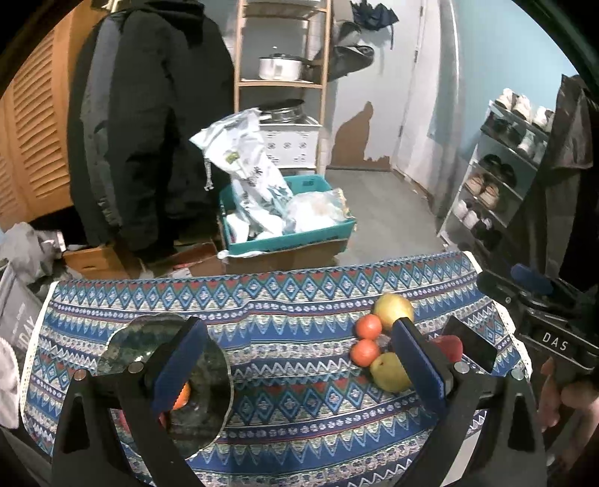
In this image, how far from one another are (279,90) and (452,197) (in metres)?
1.227

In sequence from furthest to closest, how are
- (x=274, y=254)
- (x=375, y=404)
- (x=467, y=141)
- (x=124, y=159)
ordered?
(x=467, y=141) > (x=274, y=254) > (x=124, y=159) > (x=375, y=404)

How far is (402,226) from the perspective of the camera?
1263 mm

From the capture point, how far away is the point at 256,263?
0.590 m

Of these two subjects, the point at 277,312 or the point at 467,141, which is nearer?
the point at 277,312

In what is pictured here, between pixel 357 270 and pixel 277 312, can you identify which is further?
pixel 357 270

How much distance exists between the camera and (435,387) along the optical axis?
61 millimetres

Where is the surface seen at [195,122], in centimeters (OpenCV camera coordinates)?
(-25.8, -32.9, 47.2)

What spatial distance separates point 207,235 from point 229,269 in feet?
1.033

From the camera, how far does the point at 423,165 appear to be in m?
1.520

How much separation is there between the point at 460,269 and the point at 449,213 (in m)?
0.795

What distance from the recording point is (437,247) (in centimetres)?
115.7

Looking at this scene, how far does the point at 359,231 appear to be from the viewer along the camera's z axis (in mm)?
1186

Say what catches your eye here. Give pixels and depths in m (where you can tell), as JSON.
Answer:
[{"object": "shoe rack", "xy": [502, 176]}, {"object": "dark glass plate", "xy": [210, 375]}, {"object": "black coat", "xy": [146, 124], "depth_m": 0.379}, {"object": "wooden shelf", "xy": [280, 84], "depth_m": 0.591}]

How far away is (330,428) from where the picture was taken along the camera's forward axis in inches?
9.97

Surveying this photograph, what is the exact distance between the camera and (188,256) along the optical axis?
2.549 ft

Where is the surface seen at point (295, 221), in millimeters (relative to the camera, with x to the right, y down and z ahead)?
(-8, -83, 614)

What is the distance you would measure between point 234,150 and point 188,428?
0.565m
